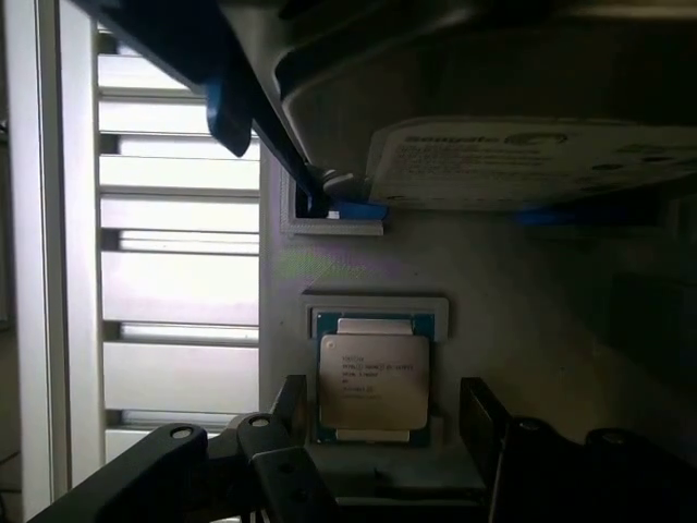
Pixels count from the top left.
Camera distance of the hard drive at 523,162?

7.5cm

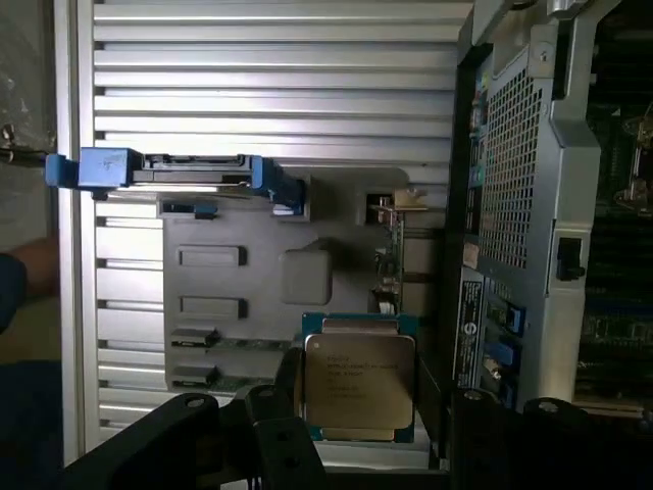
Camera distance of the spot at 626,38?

30.5cm

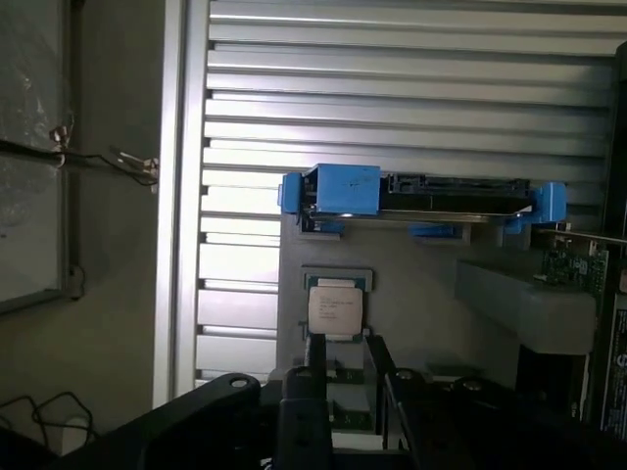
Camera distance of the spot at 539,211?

16.1cm

